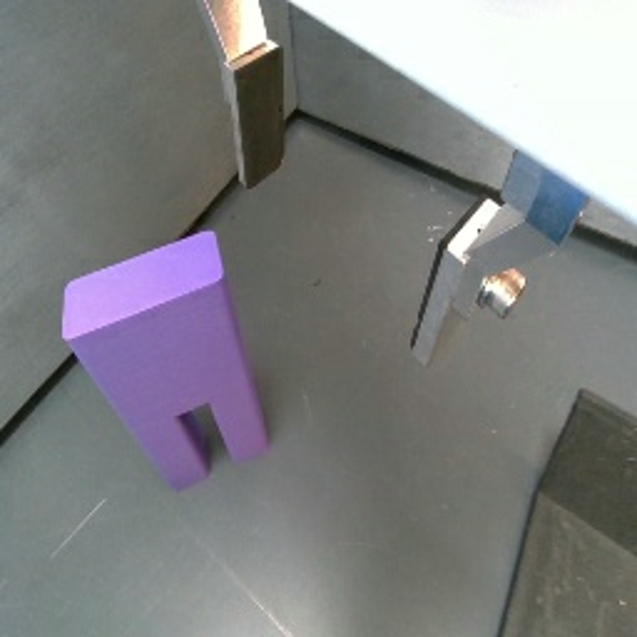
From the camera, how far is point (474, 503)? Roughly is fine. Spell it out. one hundred eighty-six millimetres
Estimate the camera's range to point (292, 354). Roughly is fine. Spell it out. two hundred thirty-four millimetres
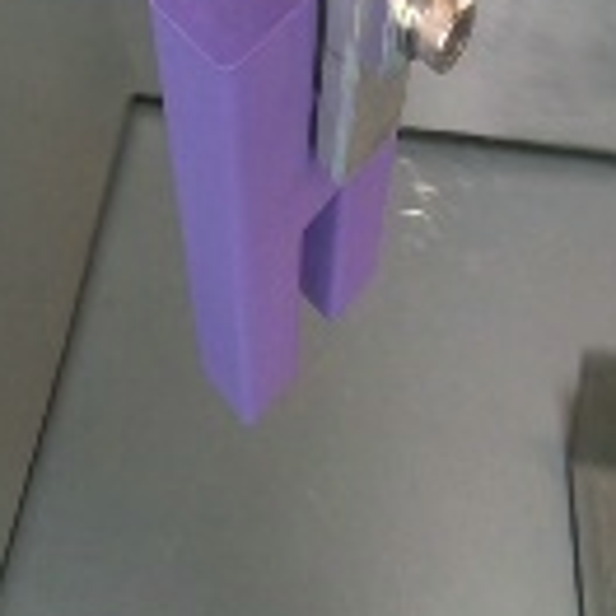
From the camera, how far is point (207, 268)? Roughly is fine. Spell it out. one hundred sixty-eight millimetres
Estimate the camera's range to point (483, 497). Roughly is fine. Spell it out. three hundred forty-six millimetres
